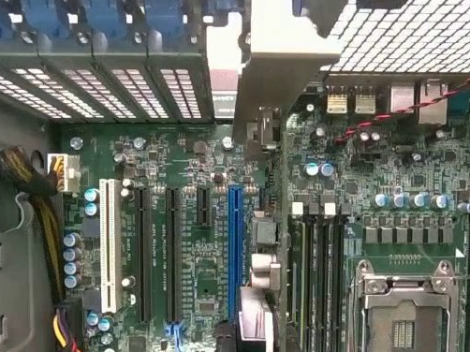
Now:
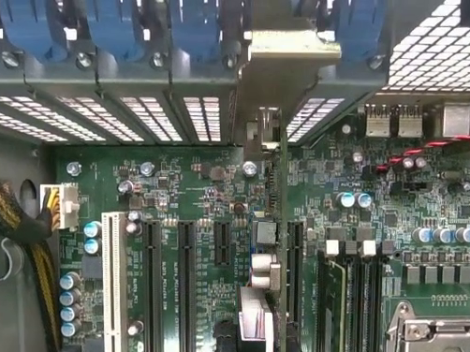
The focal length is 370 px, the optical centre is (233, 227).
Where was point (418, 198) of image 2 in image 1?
[376, 169]
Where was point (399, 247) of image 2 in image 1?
[359, 212]
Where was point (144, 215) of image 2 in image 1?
[136, 183]
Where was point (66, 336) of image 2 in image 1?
[68, 287]
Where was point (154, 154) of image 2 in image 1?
[145, 130]
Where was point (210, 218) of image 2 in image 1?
[193, 186]
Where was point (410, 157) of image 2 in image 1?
[365, 131]
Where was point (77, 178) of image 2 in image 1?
[79, 151]
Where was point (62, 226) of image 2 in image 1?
[65, 189]
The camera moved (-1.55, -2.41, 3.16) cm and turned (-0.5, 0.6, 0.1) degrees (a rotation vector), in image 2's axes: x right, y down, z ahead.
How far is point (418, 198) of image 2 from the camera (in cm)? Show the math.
In image 1: (376, 169)
Lens distortion: small
Corrected for the turn = (376, 169) rotated by (0.5, -0.6, -0.1) degrees = (372, 166)
Shift in x = 372 - 418 = -46 px
Pixels from centre = 372 - 233 = 139 px
Depth = (focal length * move right - pixels from centre * move ahead) / shift = (370 * (-1.55) - 139 * 3.16) / (-46) = (-573.5 - 439.24) / (-46) = -1012.74 / (-46) = 22.0 cm
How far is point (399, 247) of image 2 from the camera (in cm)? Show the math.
In image 1: (359, 212)
Lens distortion: small
Corrected for the turn = (359, 212) rotated by (0.5, -0.6, -0.1) degrees = (355, 209)
Shift in x = 355 - 399 = -44 px
Pixels from centre = 355 - 233 = 122 px
Depth = (focal length * move right - pixels from centre * move ahead) / shift = (370 * (-1.55) - 122 * 3.16) / (-44) = (-573.5 - 385.52) / (-44) = -959.02 / (-44) = 21.8 cm
